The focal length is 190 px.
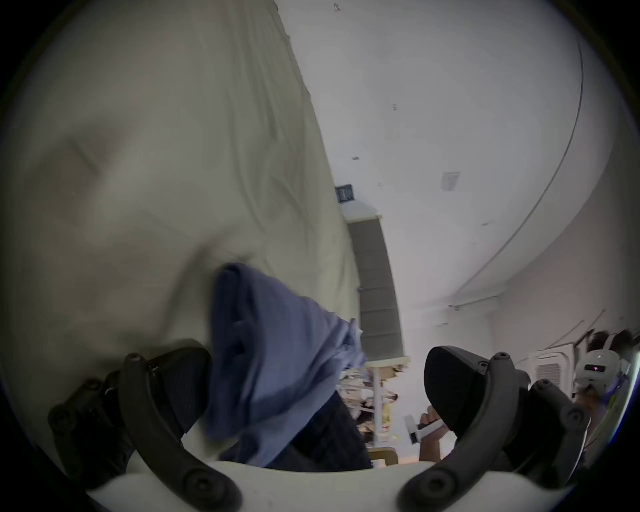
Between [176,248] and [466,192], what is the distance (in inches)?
80.81

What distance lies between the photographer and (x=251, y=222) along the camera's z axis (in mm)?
193

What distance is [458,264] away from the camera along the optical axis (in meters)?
2.542

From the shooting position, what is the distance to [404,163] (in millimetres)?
1189

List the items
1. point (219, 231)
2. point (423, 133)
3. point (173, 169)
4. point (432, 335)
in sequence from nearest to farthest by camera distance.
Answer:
1. point (173, 169)
2. point (219, 231)
3. point (423, 133)
4. point (432, 335)

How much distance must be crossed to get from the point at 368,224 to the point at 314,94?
112.0 centimetres

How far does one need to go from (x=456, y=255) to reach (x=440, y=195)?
1369 mm

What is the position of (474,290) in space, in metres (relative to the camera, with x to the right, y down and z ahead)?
(3.593, 0.793, 3.414)

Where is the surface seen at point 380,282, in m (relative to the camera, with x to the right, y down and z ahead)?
(0.434, 0.183, 1.311)

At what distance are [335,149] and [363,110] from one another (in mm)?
321

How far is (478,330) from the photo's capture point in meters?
3.869

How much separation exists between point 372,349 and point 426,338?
170.45 inches

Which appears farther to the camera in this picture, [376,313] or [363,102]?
[376,313]

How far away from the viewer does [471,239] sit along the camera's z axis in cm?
201.0

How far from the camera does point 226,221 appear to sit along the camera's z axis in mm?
148

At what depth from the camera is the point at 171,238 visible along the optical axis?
9.0 centimetres

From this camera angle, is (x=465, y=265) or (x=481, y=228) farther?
(x=465, y=265)

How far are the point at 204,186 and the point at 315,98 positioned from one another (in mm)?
1059

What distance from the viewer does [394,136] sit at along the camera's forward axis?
3.316ft

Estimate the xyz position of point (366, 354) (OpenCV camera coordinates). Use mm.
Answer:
(292, 612, 1063)

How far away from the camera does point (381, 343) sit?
1081 mm

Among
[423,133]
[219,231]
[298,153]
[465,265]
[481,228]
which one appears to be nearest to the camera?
[219,231]

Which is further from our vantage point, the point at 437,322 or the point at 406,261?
the point at 437,322
